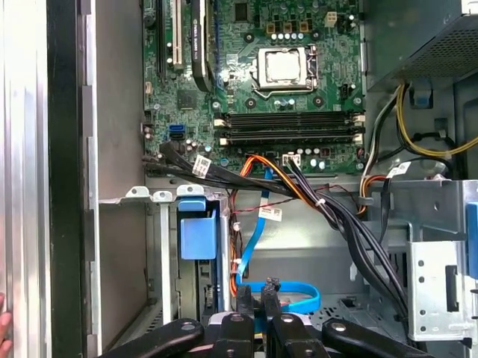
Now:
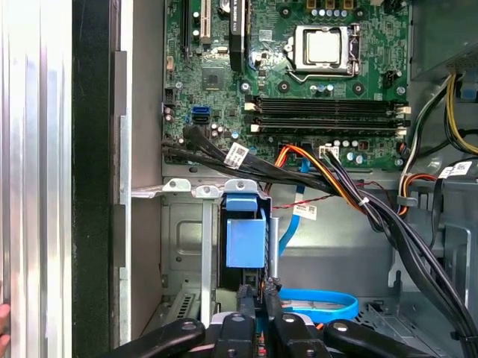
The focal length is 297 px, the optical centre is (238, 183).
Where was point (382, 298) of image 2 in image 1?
[355, 294]
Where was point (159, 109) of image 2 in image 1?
[139, 129]
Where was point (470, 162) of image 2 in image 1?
[410, 163]
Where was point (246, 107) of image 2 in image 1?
[215, 123]
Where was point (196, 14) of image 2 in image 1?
[169, 44]
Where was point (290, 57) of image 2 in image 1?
[255, 77]
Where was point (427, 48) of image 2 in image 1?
[376, 62]
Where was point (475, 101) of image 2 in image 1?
[428, 106]
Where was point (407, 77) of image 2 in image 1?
[362, 89]
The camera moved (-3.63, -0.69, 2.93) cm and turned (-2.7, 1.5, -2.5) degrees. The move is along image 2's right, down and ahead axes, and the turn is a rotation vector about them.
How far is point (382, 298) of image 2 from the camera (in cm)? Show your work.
In image 1: (355, 294)
Lens distortion: small
With the camera's turn undone = (355, 294) rotated by (2.7, -1.5, 2.5) degrees = (340, 282)
Parallax in x = 340 − 382 = -42 px
Pixels from centre = 340 − 238 = 102 px
Depth = (focal length × move right − pixels from centre × move ahead) ÷ parallax = (297 × (-3.63) − 102 × 2.93) ÷ (-42) = (-1078.11 − 298.86) ÷ (-42) = -1376.97 ÷ (-42) = 32.8 cm
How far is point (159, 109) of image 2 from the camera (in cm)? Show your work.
In image 1: (139, 129)
Lens distortion: small
With the camera's turn undone = (139, 129) rotated by (2.7, -1.5, 2.5) degrees = (132, 109)
Parallax in x = 132 − 159 = -27 px
Pixels from centre = 132 − 238 = -106 px
Depth = (focal length × move right − pixels from centre × move ahead) ÷ parallax = (297 × (-3.63) − (-106) × 2.93) ÷ (-27) = (-1078.11 − (-310.58)) ÷ (-27) = -767.53 ÷ (-27) = 28.4 cm
